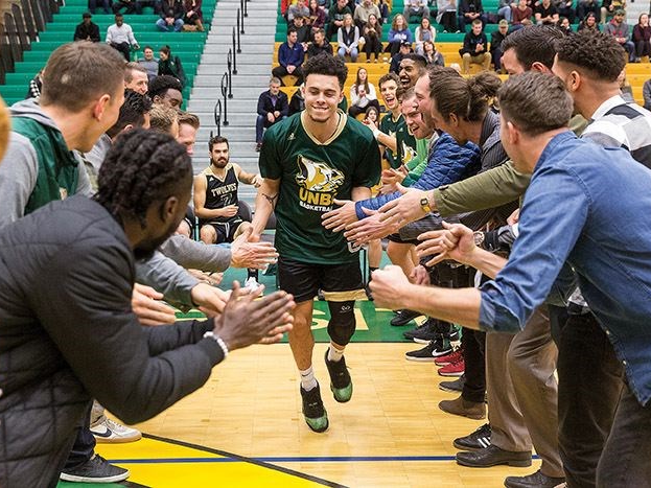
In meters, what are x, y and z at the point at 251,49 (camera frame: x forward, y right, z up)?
(17.33, -1.51, 3.96)

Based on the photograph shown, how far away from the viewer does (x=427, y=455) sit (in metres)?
4.62

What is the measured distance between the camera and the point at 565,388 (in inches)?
132

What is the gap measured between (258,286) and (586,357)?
1.35 metres

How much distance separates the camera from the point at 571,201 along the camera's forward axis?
2549mm

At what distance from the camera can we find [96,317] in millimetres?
2007

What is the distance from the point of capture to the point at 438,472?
4.41 metres

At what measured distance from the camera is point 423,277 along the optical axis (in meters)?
3.60

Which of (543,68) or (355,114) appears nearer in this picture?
(543,68)

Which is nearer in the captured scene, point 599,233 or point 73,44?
point 599,233

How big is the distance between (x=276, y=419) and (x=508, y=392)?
144 cm

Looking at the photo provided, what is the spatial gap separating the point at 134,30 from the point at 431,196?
14.7m

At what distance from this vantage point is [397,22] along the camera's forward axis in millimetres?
16668

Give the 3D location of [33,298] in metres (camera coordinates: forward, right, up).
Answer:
(2.03, -0.70, -0.13)

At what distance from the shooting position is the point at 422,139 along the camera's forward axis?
21.4ft

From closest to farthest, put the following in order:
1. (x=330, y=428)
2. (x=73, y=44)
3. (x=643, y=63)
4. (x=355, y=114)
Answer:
(x=73, y=44) < (x=330, y=428) < (x=355, y=114) < (x=643, y=63)

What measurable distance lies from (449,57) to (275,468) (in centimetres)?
1361

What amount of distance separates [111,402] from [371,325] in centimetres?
512

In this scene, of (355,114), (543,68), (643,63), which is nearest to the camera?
(543,68)

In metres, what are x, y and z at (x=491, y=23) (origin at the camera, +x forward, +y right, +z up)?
(18.37, 3.58, 4.76)

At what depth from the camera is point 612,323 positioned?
2.72 m

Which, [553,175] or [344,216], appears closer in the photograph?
[553,175]

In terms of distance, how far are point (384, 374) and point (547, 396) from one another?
6.79 feet
